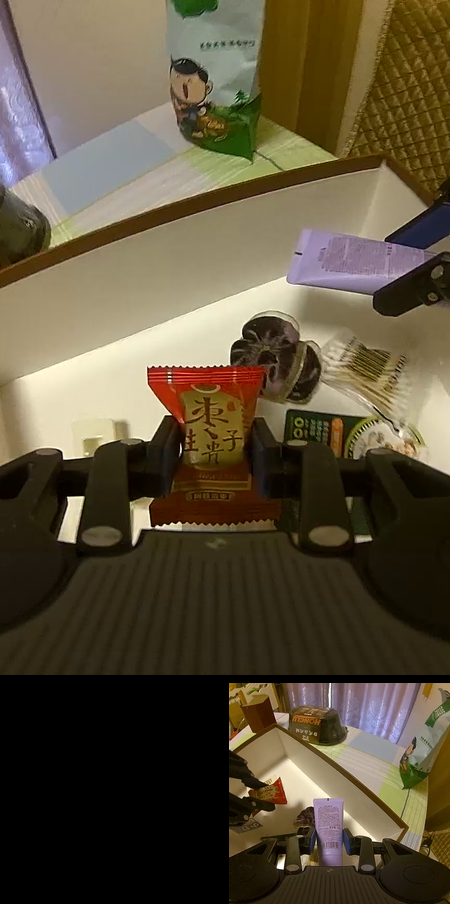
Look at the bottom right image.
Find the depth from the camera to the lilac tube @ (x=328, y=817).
148 millimetres

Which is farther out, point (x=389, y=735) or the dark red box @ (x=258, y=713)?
Point (x=389, y=735)

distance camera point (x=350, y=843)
100 millimetres

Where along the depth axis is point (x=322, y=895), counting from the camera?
37 millimetres

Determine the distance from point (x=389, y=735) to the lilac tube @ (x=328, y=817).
1344 millimetres

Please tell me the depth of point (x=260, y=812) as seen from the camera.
255 millimetres

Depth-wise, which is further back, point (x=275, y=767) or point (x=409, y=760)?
Point (x=275, y=767)

